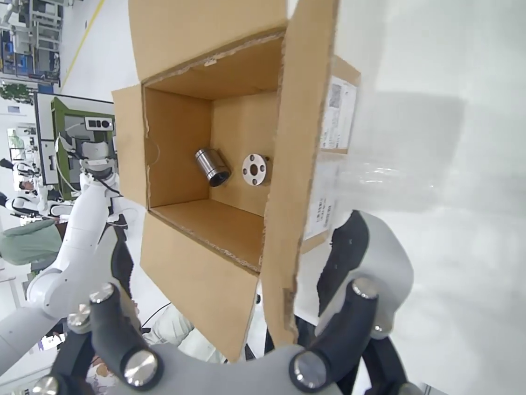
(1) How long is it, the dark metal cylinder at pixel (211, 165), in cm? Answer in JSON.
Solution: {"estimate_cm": 8.2}
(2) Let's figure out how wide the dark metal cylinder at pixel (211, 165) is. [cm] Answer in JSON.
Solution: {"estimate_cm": 4.9}
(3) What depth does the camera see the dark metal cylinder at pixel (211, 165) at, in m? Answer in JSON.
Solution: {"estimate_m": 0.440}
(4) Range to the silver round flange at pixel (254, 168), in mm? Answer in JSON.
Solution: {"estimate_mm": 404}
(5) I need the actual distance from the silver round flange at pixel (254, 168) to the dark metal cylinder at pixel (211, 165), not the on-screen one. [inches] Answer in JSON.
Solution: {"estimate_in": 3.6}
